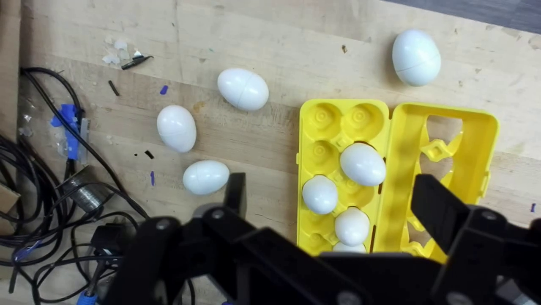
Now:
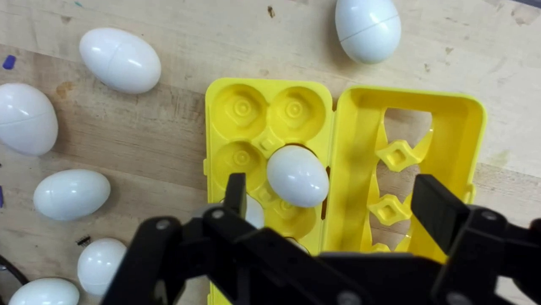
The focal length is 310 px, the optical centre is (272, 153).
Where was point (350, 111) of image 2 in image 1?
[401, 118]
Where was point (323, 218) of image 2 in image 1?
[379, 193]
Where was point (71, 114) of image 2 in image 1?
[202, 123]
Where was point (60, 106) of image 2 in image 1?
[195, 117]
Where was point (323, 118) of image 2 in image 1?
[382, 124]
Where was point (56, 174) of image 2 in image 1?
[196, 164]
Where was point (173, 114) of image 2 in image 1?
[271, 121]
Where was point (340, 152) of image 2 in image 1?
[393, 146]
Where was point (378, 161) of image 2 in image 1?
[421, 152]
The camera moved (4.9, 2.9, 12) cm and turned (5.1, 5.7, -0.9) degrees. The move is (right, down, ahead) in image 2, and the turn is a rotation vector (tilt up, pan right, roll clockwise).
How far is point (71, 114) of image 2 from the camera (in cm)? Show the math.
In image 1: (202, 123)
Lens distortion: small
With the camera's turn undone = (202, 123) rotated by (-5.1, -5.7, 0.9) degrees = (169, 149)
Parallax in x = 169 - 71 = 98 px
Pixels from centre = 169 - 272 = -103 px
Depth = (focal length × move right - pixels from centre × move ahead) / parallax = (310 × 4.9 - (-103) × 12) / 98 = (1519 - (-1236)) / 98 = 2755 / 98 = 28.1 cm
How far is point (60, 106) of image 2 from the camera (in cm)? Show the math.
In image 1: (195, 117)
Lens distortion: small
With the camera's turn undone = (195, 117) rotated by (-5.1, -5.7, 0.9) degrees = (162, 143)
Parallax in x = 162 - 60 = 102 px
Pixels from centre = 162 - 272 = -110 px
Depth = (focal length × move right - pixels from centre × move ahead) / parallax = (310 × 4.9 - (-110) × 12) / 102 = (1519 - (-1320)) / 102 = 2839 / 102 = 27.8 cm
